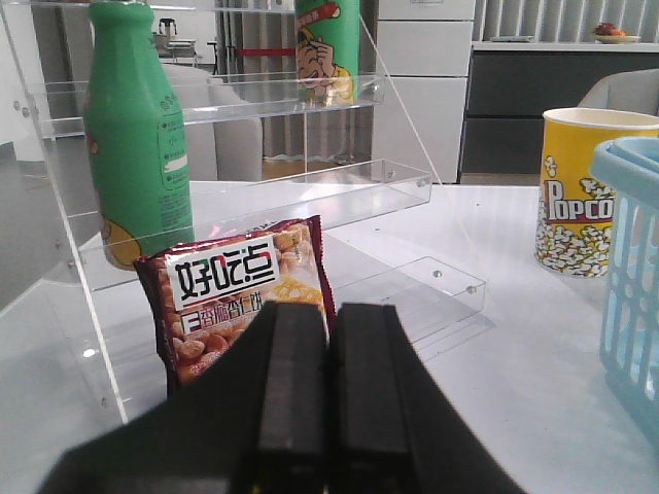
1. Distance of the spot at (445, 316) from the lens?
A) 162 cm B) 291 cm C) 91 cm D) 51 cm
D)
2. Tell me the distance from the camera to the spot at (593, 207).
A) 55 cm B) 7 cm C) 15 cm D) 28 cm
A)
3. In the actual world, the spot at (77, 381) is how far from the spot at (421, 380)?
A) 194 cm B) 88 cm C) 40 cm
C)
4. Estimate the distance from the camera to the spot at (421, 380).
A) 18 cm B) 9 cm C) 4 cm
B)
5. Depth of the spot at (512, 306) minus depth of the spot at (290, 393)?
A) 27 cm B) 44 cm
B)
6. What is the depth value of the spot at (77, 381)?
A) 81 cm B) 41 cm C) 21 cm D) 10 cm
B)
